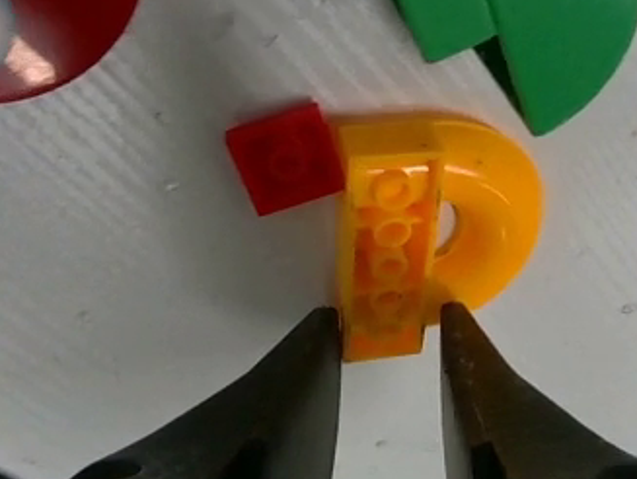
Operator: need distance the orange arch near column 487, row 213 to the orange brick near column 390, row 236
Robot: 0.019 m
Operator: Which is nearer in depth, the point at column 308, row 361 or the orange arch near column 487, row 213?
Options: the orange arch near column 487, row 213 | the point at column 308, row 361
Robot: the point at column 308, row 361
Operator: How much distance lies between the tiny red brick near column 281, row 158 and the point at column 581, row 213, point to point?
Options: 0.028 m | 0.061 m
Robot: 0.061 m
